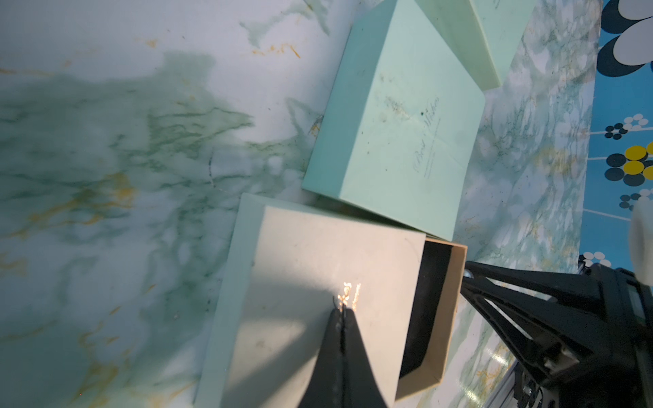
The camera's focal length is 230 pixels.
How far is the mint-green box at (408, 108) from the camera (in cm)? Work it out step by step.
Real size ≈ 9.1 cm
Edge pixels: (376, 213), (434, 28)
Size in pixels = √((434 - 376)² + (213 - 28)²) = 194 px
Distance from the camera = focal length × real size / size in pixels = 230 × 9.1 / 194 = 10.8 cm
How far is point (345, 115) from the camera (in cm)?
10.4
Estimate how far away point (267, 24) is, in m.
0.10
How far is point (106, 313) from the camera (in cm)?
8.2
